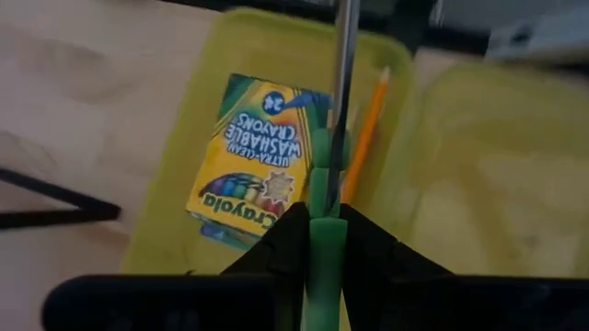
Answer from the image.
the depth at the crayon box near [262, 157]? I need it in m. No need to be exact. Tell me briefly.
Answer: 0.20m or so.
Between the orange pen near [366, 138] and the spot at [562, 214], how far is it? I need it in m. No need to be exact. Tell me briefly.
Answer: Approximately 0.13m.
How far away does the green-handled scissors near [324, 199] sit from the point where this was shot? I need it in m. No need to be exact. Answer in a sentence.
Answer: Its depth is about 0.09m.
From where this photo was taken, how far away is the orange pen near [366, 138]? I need it in m. No need to be exact. Tell me briefly.
Answer: Approximately 0.21m.
Which of these is closer to the viewer: the spot at [498, 61] or the spot at [274, 248]? Answer in a sentence.
Answer: The nearer one is the spot at [274, 248].
